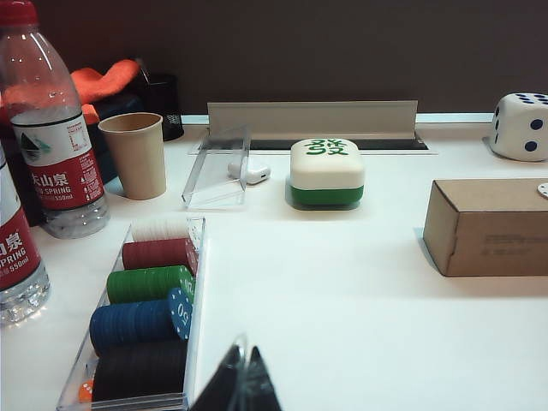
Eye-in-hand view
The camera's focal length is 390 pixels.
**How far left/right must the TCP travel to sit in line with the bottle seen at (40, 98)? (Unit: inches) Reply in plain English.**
With respect to the gripper tips, the lateral displacement of the bottle seen at (40, 98) is 8.2 inches left.

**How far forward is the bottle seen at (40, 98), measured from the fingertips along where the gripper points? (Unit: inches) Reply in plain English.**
Projected onto the approach axis, the distance from the fingertips to the bottle seen at (40, 98) comes to 11.3 inches.

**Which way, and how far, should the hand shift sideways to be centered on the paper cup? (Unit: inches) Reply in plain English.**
Measured left/right from the fingertips, the paper cup sits 6.5 inches left.

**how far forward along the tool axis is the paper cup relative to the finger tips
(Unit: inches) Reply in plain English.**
Only counting the approach direction, the paper cup is forward of the fingertip plane by 14.3 inches.

